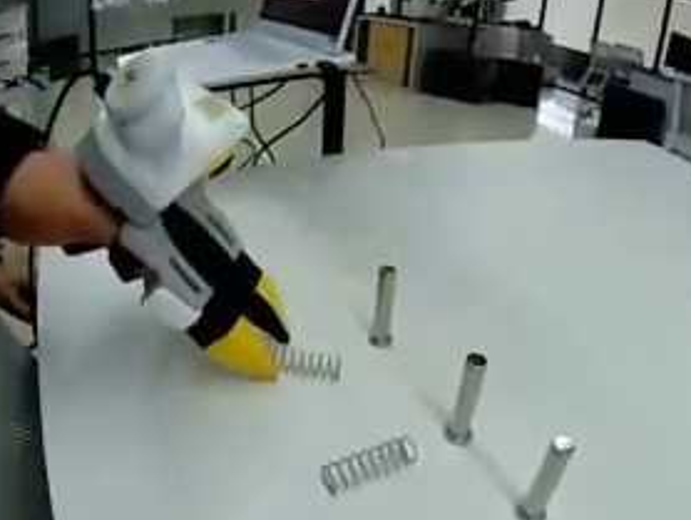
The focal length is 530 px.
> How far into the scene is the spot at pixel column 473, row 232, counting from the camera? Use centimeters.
53.4
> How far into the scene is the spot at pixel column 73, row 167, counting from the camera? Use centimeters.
26.7
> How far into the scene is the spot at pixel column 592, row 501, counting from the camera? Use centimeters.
24.5
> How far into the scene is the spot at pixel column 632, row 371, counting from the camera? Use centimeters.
34.6
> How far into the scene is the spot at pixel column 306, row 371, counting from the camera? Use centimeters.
33.7
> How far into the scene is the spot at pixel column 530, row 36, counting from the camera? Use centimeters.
501.5
